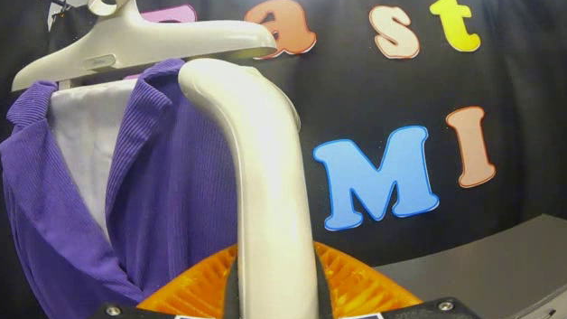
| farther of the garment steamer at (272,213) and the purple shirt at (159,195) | the purple shirt |
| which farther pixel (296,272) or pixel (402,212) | pixel (402,212) |
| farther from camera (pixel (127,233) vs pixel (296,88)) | pixel (296,88) |
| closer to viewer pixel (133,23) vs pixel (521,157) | pixel (133,23) |
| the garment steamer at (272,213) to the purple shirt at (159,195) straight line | 182 mm |
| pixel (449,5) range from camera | 841 mm |
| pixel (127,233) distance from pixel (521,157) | 1151 mm |
